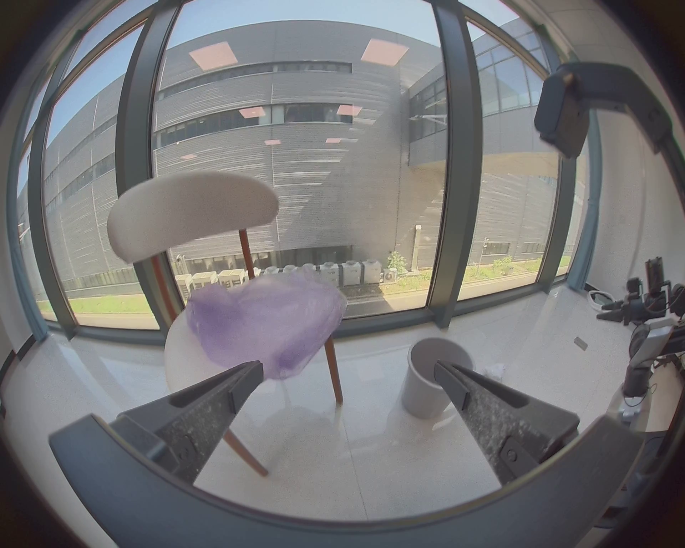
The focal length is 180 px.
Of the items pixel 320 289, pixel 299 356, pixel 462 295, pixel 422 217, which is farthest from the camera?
pixel 462 295

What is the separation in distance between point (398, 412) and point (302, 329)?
1.828 ft

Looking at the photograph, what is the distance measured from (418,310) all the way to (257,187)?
103.4 centimetres

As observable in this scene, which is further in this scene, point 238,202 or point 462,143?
point 462,143

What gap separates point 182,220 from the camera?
0.41 m

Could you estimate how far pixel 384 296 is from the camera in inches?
39.90

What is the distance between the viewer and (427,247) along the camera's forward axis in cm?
93.7

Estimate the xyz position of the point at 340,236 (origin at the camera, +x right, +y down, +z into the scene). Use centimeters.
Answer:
(-0.8, -17.5, 84.2)

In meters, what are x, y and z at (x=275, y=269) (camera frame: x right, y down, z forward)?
(-0.318, -0.024, 0.857)

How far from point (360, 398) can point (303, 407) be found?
0.714ft

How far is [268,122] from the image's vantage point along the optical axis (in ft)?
1.93

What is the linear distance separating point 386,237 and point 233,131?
0.83m

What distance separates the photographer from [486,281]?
1.14 metres

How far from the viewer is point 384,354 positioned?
2.731 feet

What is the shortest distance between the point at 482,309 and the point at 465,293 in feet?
0.61

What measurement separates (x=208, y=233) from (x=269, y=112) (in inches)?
21.49

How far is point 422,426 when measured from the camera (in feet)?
1.66

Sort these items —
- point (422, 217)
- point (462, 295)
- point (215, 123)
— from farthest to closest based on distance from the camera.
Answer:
point (462, 295)
point (422, 217)
point (215, 123)

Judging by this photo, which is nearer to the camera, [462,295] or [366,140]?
[366,140]

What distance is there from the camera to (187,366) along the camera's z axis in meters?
0.25

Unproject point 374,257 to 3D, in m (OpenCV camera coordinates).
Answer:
(0.162, -0.085, 0.913)

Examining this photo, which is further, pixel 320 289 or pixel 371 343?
pixel 371 343

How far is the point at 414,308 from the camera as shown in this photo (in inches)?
42.62
